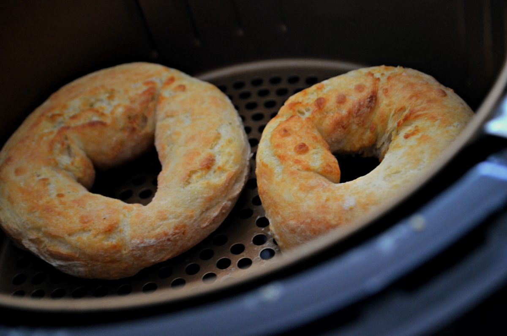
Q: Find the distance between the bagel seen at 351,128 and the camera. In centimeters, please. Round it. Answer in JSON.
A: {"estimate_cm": 37}
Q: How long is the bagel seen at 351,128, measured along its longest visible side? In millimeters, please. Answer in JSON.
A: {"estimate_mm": 95}
